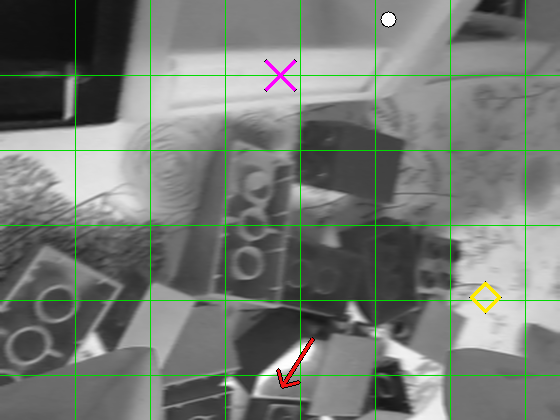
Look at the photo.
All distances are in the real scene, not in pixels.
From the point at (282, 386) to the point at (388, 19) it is 0.163 metres.
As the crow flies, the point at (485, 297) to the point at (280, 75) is 0.227 metres.
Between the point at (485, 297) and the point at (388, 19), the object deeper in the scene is the point at (485, 297).
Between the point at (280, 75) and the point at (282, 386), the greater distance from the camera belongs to the point at (282, 386).
